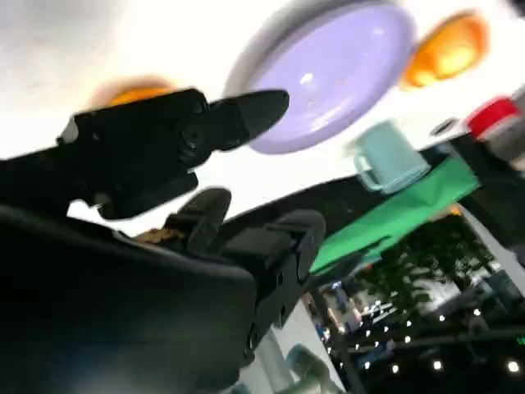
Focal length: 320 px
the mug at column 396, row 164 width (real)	9 centimeters
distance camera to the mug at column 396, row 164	50 centimeters
